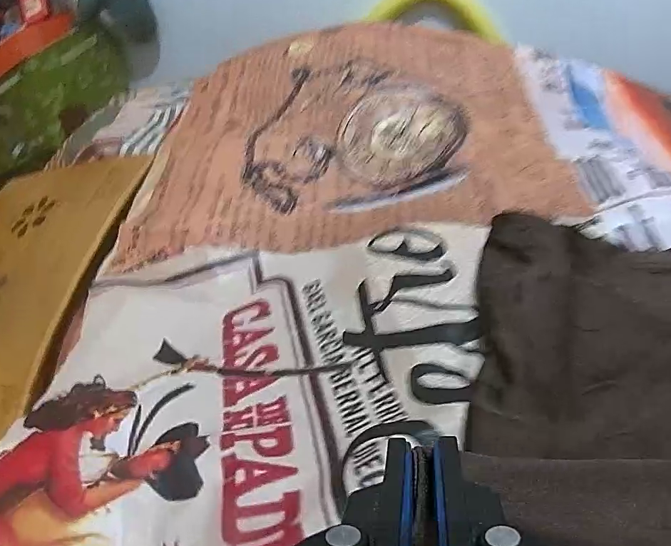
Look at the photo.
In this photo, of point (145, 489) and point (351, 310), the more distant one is point (351, 310).
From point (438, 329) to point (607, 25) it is 1.327 m.
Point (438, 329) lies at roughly 0.240 m from the camera.
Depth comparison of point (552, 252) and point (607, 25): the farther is point (607, 25).
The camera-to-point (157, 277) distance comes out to 0.346 m.
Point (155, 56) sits 1.303 m from the camera.
